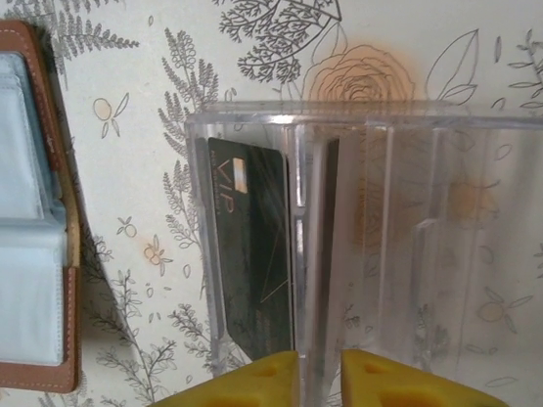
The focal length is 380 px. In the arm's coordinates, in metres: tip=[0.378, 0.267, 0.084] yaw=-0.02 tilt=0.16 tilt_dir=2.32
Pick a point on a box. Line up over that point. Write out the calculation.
Box: at (446, 227)
Spot straight below the gripper: (336, 258)
Gap right in the image ≈ 0.043 m
Gap up in the image ≈ 0.014 m
Image right, in the arm's axes = (cos(yaw), sin(yaw)) = (cos(-0.02), sin(-0.02)) = (1.000, -0.020)
Image up, in the arm's axes = (-sin(yaw), cos(yaw)) = (0.020, 1.000)
Move = gap right * image right + gap up * image up = 0.043 * (1.000, -0.020) + 0.014 * (0.020, 1.000) = (0.043, 0.013) m
Goal = tip + move = (0.378, 0.267) + (0.043, 0.013) = (0.421, 0.280) m
Distance to move = sqrt(0.043^2 + 0.013^2) = 0.045 m
Already lined up (within 0.02 m)? 0.045 >= 0.02, so no
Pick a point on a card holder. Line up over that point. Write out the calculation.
Card holder: at (40, 225)
Spot straight below the gripper: (336, 258)
Gap right in the image ≈ -0.126 m
Gap up in the image ≈ 0.012 m
Image right, in the arm's axes = (cos(yaw), sin(yaw)) = (cos(-0.02), sin(-0.02)) = (1.000, -0.020)
Image up, in the arm's axes = (-sin(yaw), cos(yaw)) = (0.020, 1.000)
Move = gap right * image right + gap up * image up = -0.126 * (1.000, -0.020) + 0.012 * (0.020, 1.000) = (-0.126, 0.015) m
Goal = tip + move = (0.378, 0.267) + (-0.126, 0.015) = (0.252, 0.282) m
Distance to move = sqrt((-0.126)^2 + 0.015^2) = 0.127 m
Already lined up (within 0.02 m)? 0.127 >= 0.02, so no
